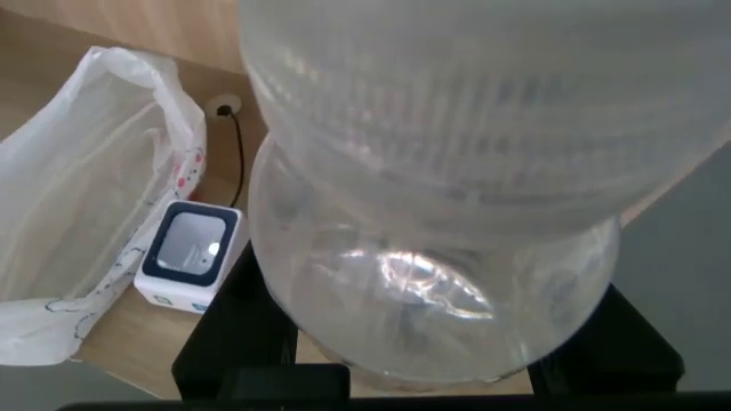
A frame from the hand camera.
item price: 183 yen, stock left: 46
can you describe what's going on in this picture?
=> a clear plastic container is held up close to the camera between black gripper fingers. behind it is a light wooden surface with an open white plastic bag and a small white device with a dark-framed window. a black cable comes out of a round hole in the wood, and there's a grey area off to the side.
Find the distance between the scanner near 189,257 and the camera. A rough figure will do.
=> 17 in.
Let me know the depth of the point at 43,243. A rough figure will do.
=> 19 in.
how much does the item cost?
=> it costs 183 yen.
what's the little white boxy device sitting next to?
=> it's right next to the open white plastic bag.
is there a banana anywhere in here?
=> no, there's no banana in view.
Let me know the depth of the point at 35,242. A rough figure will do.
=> 19 in.
